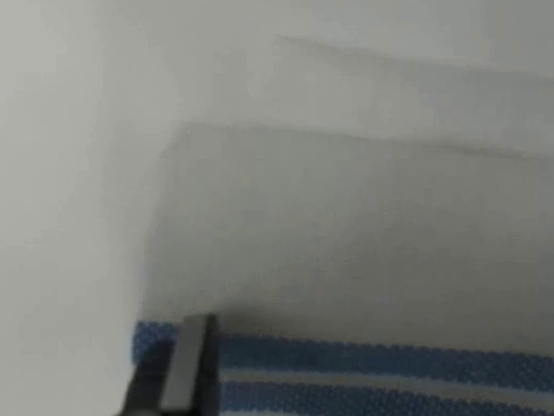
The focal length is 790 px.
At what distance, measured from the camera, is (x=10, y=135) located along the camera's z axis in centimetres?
19.0

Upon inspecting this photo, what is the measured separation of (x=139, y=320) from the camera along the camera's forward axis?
0.670 feet

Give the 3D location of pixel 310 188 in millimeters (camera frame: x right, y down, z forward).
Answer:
(8, -4, 185)

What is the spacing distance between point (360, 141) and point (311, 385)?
0.199 ft

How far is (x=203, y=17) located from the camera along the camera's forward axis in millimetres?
177

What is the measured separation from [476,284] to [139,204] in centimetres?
8.3

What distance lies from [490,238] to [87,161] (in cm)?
9.7

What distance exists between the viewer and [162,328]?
0.652ft

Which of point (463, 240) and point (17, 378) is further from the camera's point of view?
point (17, 378)

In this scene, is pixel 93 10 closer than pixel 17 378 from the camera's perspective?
Yes

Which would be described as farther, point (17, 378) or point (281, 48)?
point (17, 378)

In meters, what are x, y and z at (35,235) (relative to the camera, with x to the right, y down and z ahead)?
(-0.060, 0.007, 0.198)

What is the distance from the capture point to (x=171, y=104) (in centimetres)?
18.4

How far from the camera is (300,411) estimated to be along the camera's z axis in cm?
18.9

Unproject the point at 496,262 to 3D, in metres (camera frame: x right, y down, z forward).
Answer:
(0.051, 0.013, 0.182)

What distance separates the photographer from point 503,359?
0.186 m

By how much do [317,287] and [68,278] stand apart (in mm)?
64

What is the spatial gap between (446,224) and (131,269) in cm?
7.9

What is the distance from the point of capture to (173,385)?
127mm

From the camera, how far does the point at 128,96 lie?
184 millimetres
